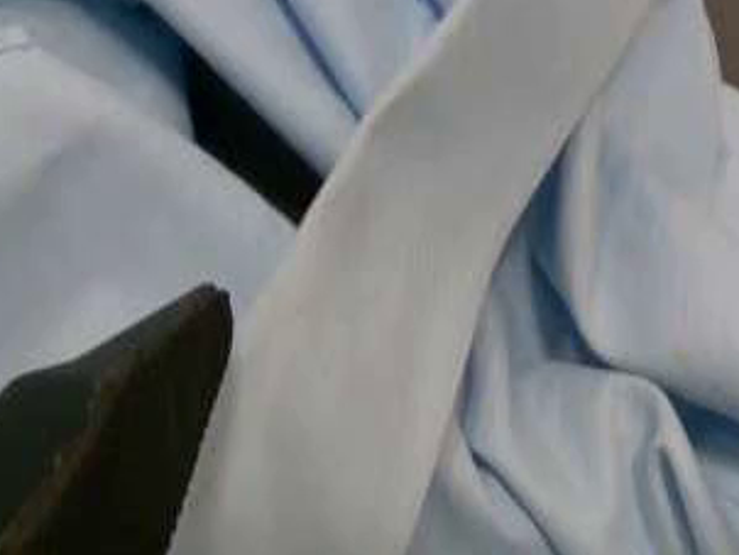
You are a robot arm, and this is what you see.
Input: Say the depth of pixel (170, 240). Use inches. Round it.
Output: The camera is 6 inches from pixel (170, 240).
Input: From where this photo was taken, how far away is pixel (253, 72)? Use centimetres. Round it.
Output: Somewhere near 18 centimetres.
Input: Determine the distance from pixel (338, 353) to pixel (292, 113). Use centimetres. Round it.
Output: approx 5 centimetres
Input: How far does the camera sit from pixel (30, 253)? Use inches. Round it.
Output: Approximately 6 inches.
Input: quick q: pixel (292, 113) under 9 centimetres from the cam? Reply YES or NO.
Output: NO
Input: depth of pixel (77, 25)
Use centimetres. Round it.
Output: 18 centimetres, roughly.
